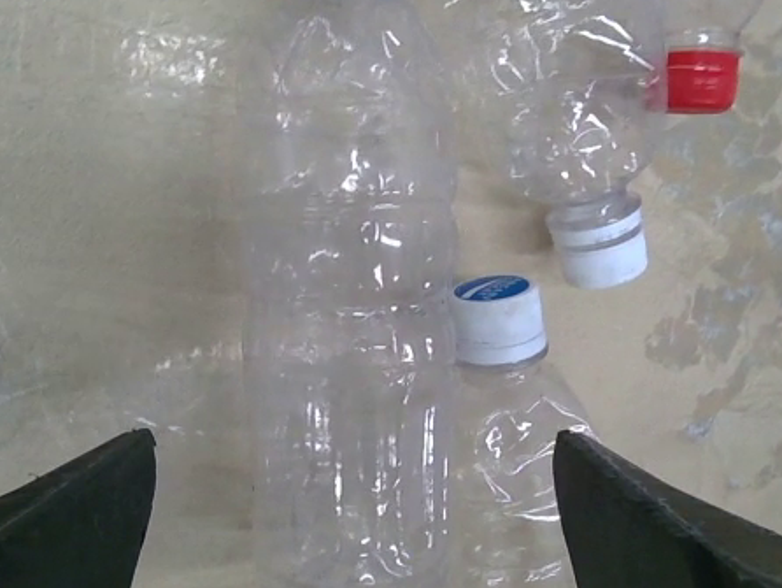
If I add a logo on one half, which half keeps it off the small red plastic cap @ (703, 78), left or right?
left
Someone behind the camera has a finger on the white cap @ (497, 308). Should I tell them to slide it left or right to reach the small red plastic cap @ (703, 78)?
right
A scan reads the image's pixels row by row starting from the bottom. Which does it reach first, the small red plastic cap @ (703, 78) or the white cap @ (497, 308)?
the white cap
